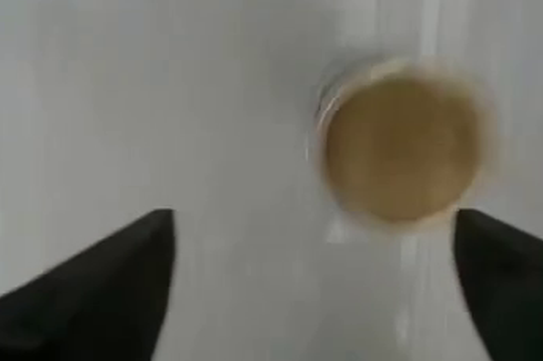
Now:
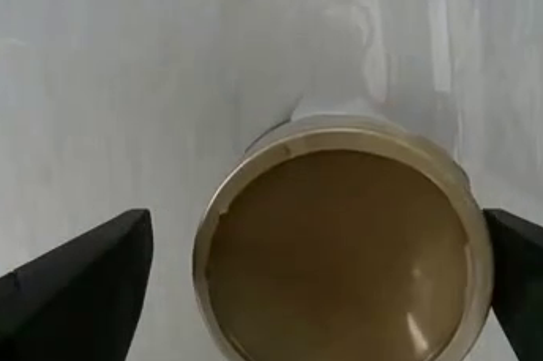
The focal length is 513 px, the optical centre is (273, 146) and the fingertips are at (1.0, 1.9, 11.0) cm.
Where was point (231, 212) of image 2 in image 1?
[340, 112]
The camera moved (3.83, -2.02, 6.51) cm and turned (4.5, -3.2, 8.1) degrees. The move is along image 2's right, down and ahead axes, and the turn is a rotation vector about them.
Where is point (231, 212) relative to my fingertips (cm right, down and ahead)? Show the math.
Same point in image 1: (340, 112)
Lens distortion: small
With the camera's turn undone = (340, 112) rotated by (-4.5, 3.2, -8.1) degrees = (366, 141)
Shift in x = 366 − 231 = 135 px
Pixels from centre = 366 − 273 = 93 px
Depth = (focal length × move right − pixels from centre × move ahead) / shift = (513 × 3.83 − 93 × 6.51) / 135 = (1964.79 − 605.43) / 135 = 1359.36 / 135 = 10.1 cm
Right of the camera = (x − centre x) × depth / focal length = (231 − 273) × 10.1 / 513 = -0.8 cm
Down from the camera = (y − centre y) × depth / focal length = (212 − 146) × 10.1 / 513 = 1.3 cm
From the fingertips = (right, down, depth) − fingertips = (-0.8, 1.3, 10.1) − (1.0, 1.9, 11.0) = (-1.8, -0.6, -0.9) cm
Would the fingertips close on that exact spot? yes
